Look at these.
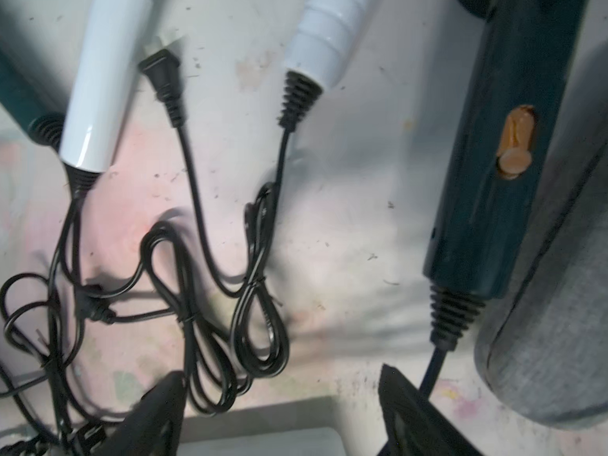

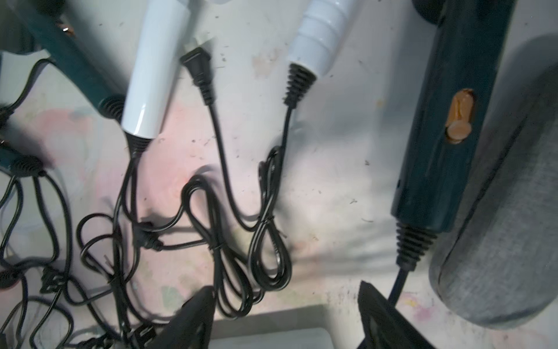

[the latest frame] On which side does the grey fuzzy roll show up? Right
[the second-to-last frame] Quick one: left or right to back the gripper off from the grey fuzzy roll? Left
